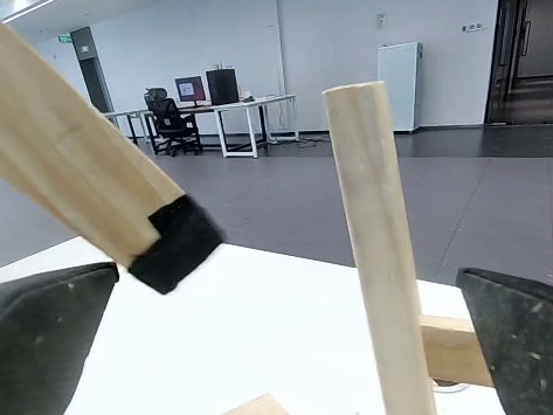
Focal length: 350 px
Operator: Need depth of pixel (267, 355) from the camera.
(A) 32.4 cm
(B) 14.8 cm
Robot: (A)
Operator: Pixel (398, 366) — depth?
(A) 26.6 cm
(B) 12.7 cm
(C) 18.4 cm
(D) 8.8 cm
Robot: (B)
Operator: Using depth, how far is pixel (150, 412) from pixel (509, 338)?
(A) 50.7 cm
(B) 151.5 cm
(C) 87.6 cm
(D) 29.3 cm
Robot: (D)
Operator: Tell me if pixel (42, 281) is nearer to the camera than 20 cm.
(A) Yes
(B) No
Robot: (A)
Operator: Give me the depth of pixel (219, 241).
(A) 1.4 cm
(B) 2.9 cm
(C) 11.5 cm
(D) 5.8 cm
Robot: (C)
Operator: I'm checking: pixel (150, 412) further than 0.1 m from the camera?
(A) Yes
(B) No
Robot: (A)
